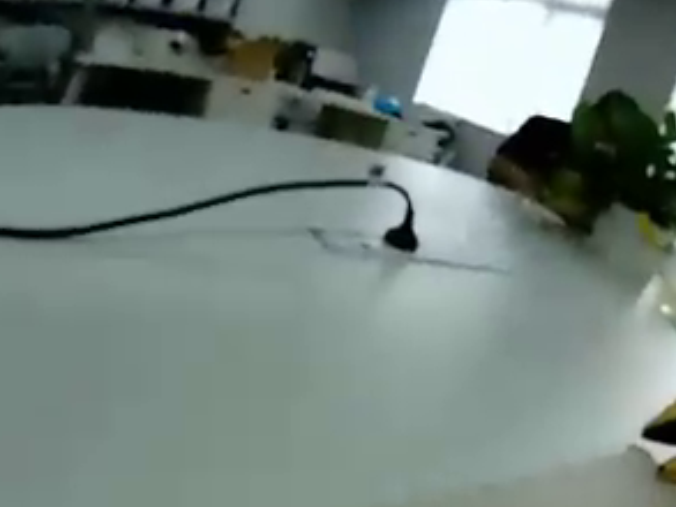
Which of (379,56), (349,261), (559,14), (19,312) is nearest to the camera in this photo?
(19,312)

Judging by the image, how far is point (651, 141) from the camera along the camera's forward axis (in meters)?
0.842

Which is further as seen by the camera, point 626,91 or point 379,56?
point 379,56

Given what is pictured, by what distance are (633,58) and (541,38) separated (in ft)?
2.646

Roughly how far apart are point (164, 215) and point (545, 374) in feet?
0.876

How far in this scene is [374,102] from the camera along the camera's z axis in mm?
3566

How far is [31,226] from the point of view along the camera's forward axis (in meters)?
0.260

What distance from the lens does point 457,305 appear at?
34.2 centimetres

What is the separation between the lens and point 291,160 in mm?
659

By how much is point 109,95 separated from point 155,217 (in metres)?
3.359

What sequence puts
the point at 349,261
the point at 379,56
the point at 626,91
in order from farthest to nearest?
the point at 379,56 > the point at 626,91 > the point at 349,261

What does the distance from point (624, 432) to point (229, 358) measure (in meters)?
0.240

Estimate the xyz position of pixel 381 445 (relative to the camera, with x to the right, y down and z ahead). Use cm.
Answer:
(1.8, 7.4, 17.6)

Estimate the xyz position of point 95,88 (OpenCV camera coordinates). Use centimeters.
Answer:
(-166.6, -125.8, 301.6)

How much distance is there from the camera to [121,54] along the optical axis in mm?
2480

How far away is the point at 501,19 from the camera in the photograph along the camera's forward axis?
11.174 feet

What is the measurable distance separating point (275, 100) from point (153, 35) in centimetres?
93.8

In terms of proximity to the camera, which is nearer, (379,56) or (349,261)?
(349,261)

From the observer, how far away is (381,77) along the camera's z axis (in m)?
4.576

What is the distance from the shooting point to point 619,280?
2.377 ft

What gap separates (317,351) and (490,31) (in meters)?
3.998

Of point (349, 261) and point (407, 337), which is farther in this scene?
point (349, 261)

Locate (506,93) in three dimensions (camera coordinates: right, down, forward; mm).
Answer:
(1249, -1250, 3367)
